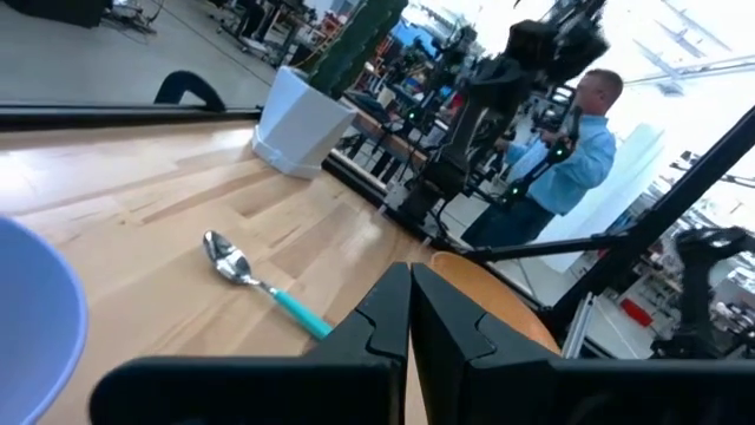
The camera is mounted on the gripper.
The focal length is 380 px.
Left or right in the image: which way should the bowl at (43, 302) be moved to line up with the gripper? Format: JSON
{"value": "right"}
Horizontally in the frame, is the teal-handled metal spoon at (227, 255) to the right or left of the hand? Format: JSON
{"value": "left"}
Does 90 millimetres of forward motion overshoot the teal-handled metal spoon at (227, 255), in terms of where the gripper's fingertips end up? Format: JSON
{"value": false}
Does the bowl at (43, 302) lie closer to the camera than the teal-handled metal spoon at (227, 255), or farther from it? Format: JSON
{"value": "closer"}
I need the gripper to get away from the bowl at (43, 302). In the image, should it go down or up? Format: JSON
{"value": "up"}
